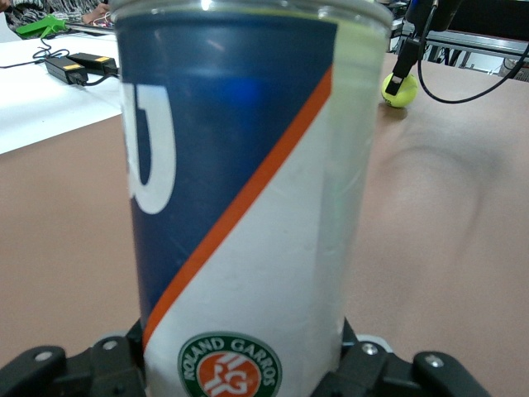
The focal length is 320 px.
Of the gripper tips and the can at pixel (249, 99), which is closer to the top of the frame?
the can at pixel (249, 99)

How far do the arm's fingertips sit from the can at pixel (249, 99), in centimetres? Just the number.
12.9

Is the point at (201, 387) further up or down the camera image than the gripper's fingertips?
down

